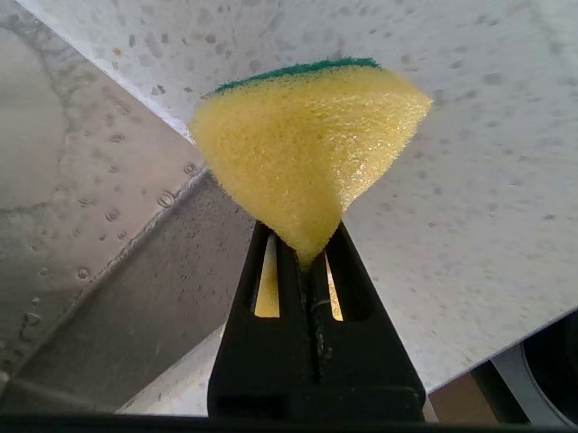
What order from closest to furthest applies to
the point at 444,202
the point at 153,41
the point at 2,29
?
the point at 153,41 → the point at 444,202 → the point at 2,29

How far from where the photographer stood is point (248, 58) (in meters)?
0.114

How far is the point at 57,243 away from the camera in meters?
0.356

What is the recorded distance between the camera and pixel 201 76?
114mm

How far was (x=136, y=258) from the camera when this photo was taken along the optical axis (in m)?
0.358

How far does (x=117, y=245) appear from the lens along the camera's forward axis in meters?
0.359

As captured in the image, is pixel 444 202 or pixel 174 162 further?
pixel 174 162

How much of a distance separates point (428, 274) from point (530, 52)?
0.086 meters

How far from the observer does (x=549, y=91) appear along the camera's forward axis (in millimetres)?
129

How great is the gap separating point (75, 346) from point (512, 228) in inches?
14.91

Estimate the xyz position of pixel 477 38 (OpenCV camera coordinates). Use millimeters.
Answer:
(55, -53, 118)

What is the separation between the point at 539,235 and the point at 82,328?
0.380m

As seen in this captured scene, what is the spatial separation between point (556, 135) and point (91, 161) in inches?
12.80

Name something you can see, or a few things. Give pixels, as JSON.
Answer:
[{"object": "sponge", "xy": [306, 145]}]

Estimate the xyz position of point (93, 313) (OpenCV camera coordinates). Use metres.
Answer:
(-0.193, 0.095, 0.365)

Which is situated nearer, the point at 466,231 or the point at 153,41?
the point at 153,41

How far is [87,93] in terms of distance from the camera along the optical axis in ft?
1.014

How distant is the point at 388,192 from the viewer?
0.467ft
